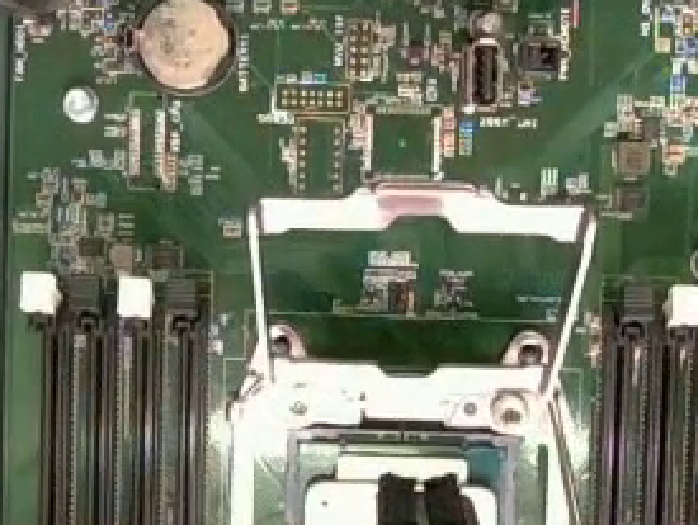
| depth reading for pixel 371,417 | 0.229 m |
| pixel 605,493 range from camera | 0.232 m |
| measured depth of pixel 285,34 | 0.223 m |
